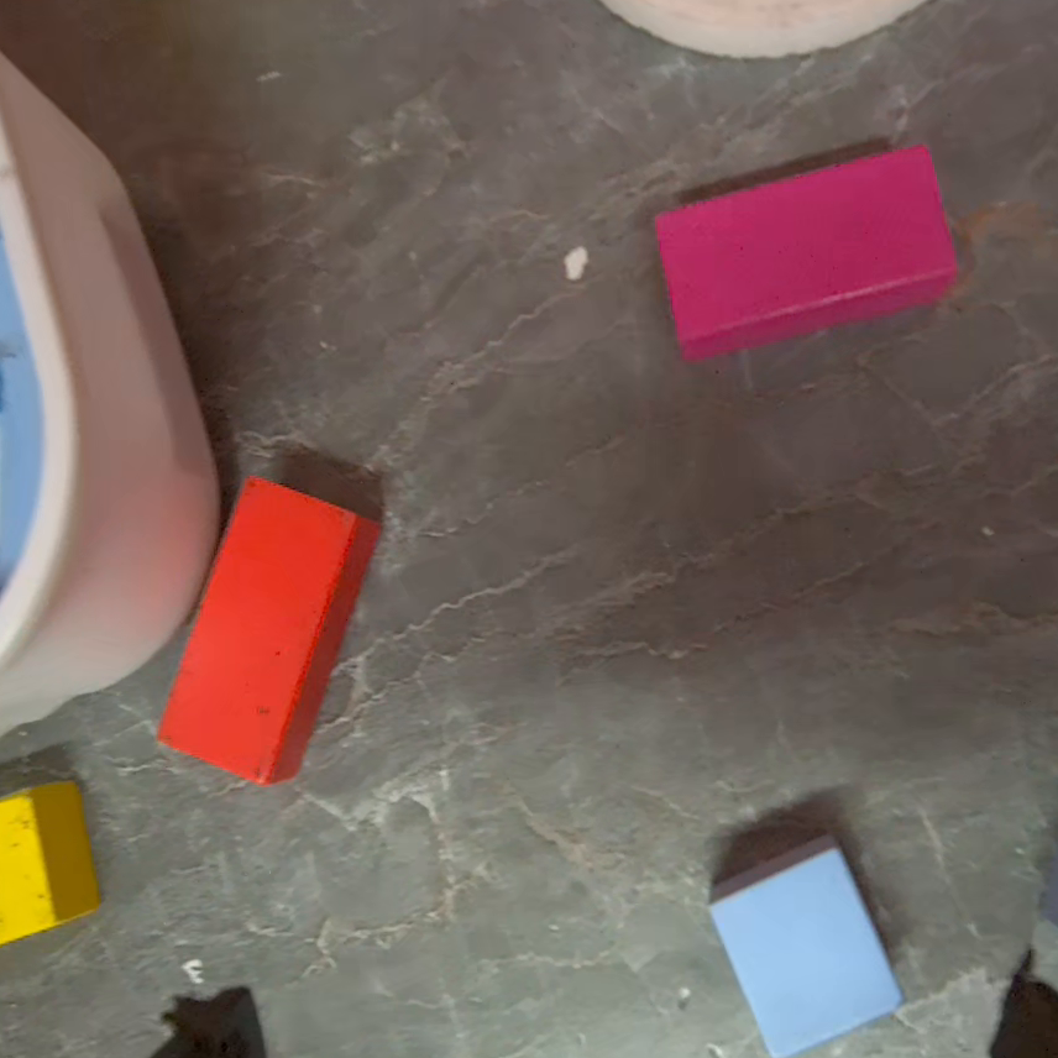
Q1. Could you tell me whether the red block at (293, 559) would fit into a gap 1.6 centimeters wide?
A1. No.

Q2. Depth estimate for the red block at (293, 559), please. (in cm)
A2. The depth of the red block at (293, 559) is 18.8 centimeters.

